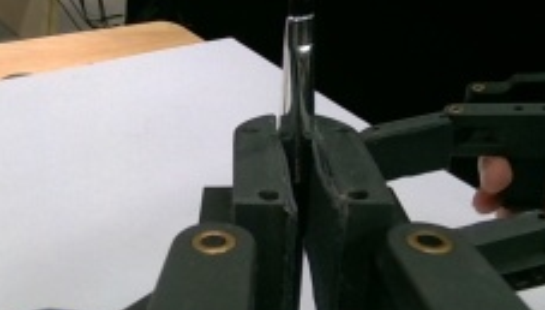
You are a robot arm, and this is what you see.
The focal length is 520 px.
- Need depth of the point at column 18, row 22 from the camera.
(a) 1.682 m
(b) 3.461 m
- a
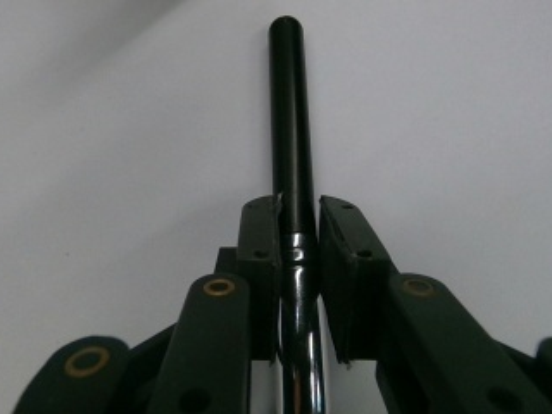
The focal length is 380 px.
- Need depth of the point at column 333, row 380 from the camera.
(a) 0.048 m
(b) 0.095 m
- b
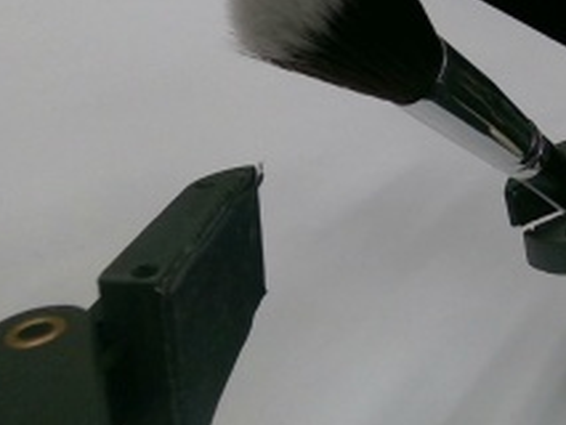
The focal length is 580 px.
- Need depth of the point at column 466, row 288 from the camera.
(a) 0.252 m
(b) 0.355 m
- a
